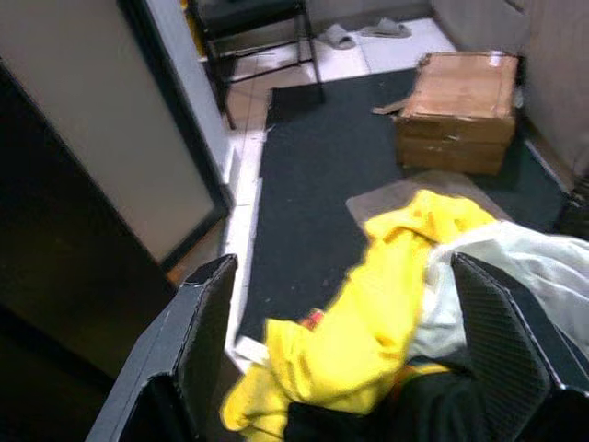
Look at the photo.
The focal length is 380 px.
the spot at pixel (435, 229) or the spot at pixel (479, 367) nearer to camera
Return JSON. Answer: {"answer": "spot at pixel (479, 367)"}
How far back from the lens is the spot at pixel (258, 137) (m)? Return JSON. Answer: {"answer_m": 1.256}
If you measured from the camera, would the spot at pixel (241, 255) or the spot at pixel (282, 330) be closer? Return JSON. Answer: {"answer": "spot at pixel (282, 330)"}
Which would the camera see as farther away: the spot at pixel (384, 375) or the spot at pixel (439, 304)? Return JSON. Answer: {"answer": "spot at pixel (439, 304)"}
How far would I have to move to get from the spot at pixel (479, 367) to the spot at pixel (282, 330) in a straight line (m)? Return JSON. Answer: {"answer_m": 0.199}
Judging from the image, how far is the spot at pixel (439, 304) from the spot at pixel (384, 375) (m)? Return JSON. Answer: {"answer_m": 0.073}
